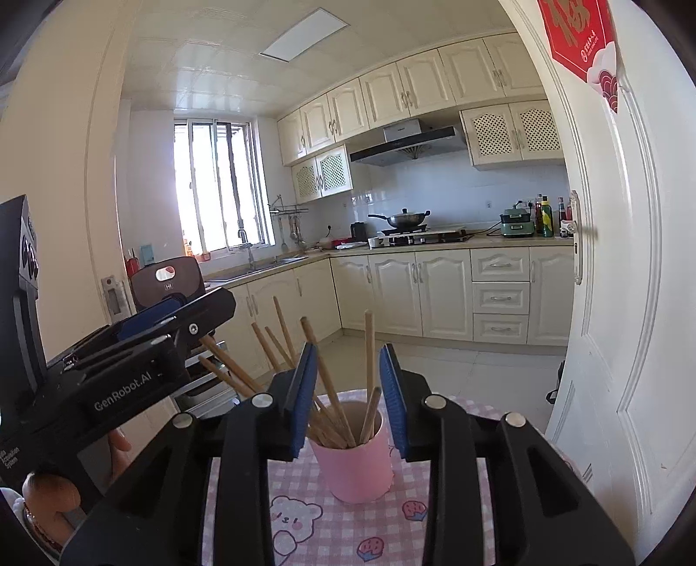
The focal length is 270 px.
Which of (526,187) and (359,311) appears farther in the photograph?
(359,311)

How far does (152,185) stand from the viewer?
60.59 inches

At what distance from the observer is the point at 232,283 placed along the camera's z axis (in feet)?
5.166

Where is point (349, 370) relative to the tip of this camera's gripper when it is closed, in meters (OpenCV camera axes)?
(0.011, 0.578, 1.699)

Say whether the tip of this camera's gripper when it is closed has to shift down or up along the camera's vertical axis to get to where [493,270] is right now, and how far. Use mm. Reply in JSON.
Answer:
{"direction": "up", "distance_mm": 118}

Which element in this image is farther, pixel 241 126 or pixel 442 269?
pixel 241 126

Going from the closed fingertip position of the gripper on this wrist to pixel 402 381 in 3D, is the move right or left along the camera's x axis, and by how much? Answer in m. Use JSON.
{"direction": "right", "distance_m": 0.019}

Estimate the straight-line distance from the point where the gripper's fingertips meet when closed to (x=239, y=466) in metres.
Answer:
0.082

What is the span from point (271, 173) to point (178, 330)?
8.836 feet

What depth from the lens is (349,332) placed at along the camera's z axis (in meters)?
2.410

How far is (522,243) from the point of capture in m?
1.356

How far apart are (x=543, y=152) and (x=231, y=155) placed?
2.598 metres

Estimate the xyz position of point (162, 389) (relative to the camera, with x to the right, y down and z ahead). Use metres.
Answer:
(-0.068, 0.039, 0.075)

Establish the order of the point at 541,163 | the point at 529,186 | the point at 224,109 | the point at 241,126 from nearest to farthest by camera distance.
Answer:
the point at 541,163 → the point at 529,186 → the point at 224,109 → the point at 241,126

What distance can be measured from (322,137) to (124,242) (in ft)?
6.155

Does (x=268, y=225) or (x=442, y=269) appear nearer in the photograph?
(x=442, y=269)

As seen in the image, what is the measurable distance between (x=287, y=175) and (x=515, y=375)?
267.7cm

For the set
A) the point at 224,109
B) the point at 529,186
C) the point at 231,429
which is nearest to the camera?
the point at 231,429

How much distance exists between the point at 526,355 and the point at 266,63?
272.9 cm

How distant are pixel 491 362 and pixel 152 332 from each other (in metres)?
1.812

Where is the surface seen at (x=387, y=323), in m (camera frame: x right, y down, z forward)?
(0.317, 0.325, 2.147)

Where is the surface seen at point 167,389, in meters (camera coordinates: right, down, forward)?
(-0.066, 0.039, 0.076)

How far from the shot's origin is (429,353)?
1.845 m

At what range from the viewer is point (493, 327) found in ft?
5.272

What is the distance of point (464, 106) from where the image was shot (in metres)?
1.447

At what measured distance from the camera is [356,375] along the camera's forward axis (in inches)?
68.28

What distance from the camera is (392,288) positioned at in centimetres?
201.7
